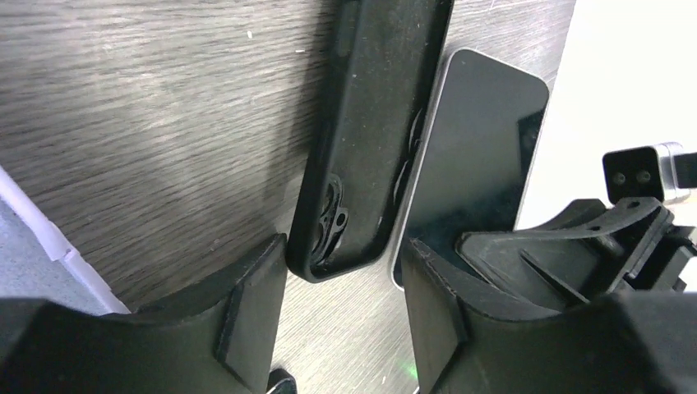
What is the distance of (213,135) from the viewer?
4.41 inches

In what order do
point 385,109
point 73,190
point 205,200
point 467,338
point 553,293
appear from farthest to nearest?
1. point 553,293
2. point 385,109
3. point 205,200
4. point 73,190
5. point 467,338

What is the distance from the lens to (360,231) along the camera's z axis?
184mm

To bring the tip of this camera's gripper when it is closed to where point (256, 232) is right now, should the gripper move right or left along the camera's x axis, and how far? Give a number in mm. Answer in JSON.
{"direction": "left", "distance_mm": 33}

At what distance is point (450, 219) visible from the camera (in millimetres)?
231

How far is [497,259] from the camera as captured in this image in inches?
8.01

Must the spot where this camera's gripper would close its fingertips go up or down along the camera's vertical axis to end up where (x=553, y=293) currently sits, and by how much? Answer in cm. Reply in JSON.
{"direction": "down", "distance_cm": 3.7}

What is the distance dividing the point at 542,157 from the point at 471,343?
1.701 feet

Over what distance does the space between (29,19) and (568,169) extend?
565 millimetres

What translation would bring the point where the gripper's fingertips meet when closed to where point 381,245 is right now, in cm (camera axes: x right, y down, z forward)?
(2.2, 0.9, 5.1)

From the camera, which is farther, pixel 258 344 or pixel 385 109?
pixel 385 109

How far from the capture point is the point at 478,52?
0.751ft

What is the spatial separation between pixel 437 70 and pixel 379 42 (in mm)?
64

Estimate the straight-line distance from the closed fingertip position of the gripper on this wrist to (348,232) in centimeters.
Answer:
2.5

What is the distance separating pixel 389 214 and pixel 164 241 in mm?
119

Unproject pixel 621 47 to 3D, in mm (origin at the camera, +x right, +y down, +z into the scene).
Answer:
(316, -174, 406)

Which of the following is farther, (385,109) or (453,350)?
(385,109)

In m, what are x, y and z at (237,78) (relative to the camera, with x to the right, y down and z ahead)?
(-0.035, -0.038, 0.113)

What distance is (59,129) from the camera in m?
0.082

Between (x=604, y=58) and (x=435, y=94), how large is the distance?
35.2 cm

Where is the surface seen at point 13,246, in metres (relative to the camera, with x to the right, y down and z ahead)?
(-0.076, 0.011, 0.079)

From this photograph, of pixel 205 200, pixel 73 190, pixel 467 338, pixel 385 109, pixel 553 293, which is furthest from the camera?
pixel 553 293

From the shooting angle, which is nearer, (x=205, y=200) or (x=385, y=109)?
(x=205, y=200)

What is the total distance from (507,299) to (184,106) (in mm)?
99

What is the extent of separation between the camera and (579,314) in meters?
0.038

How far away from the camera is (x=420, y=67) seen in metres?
0.180

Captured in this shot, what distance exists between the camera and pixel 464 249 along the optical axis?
203 millimetres
